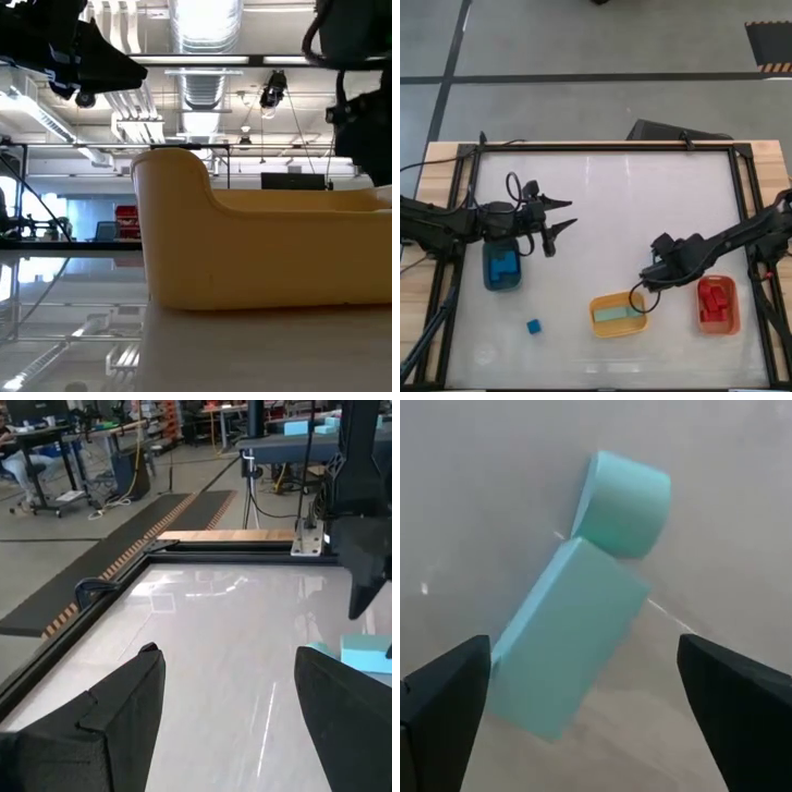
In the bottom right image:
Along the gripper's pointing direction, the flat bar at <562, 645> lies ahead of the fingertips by 15 mm.
